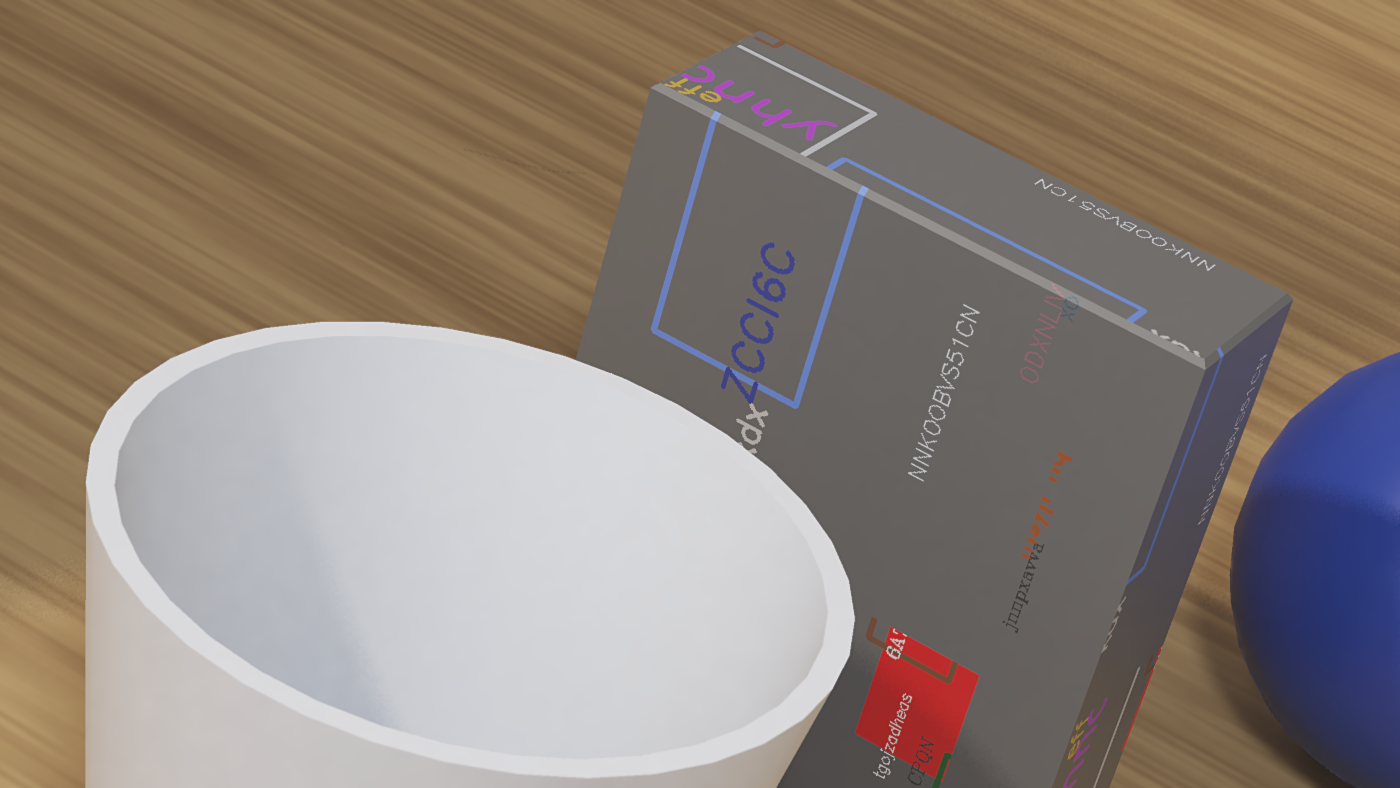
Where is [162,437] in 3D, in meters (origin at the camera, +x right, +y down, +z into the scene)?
(-0.059, 0.005, 0.443)

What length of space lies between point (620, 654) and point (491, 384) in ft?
0.116

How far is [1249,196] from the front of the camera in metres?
0.730

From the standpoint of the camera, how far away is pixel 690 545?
463 millimetres

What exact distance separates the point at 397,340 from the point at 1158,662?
16.8 cm

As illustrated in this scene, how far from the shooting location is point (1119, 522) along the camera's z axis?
0.483 m

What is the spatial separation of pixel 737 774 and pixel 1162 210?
32.2cm

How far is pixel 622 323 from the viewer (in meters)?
0.511

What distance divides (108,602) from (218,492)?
4.4 cm

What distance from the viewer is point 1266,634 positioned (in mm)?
550

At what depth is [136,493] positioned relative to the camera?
439 mm

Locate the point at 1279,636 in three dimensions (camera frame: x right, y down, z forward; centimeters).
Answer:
(7.9, 3.3, 54.8)

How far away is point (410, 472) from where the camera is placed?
470mm

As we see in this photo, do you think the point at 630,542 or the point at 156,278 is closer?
the point at 630,542

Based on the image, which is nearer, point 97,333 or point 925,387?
point 925,387

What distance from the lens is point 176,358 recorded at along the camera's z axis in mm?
446

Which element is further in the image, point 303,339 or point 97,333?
point 97,333
